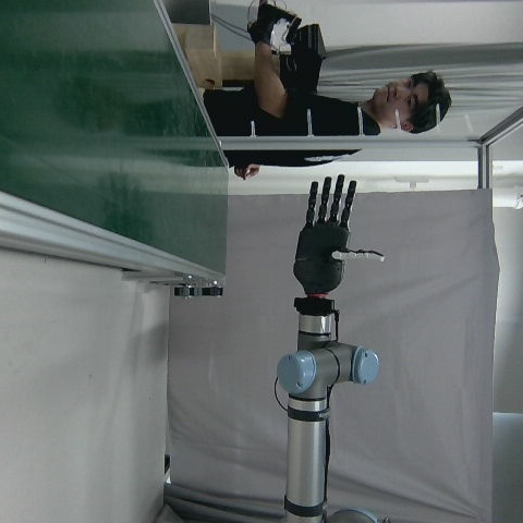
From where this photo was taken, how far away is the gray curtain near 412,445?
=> About 142.8 cm
